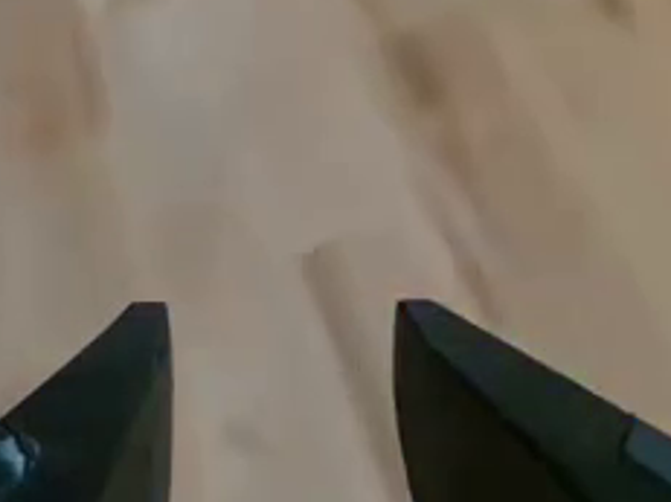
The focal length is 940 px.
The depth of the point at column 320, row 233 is 29.6cm.
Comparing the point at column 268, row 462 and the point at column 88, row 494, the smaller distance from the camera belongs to the point at column 88, row 494.
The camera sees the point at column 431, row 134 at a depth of 30.5cm.
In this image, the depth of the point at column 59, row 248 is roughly 31.0cm.
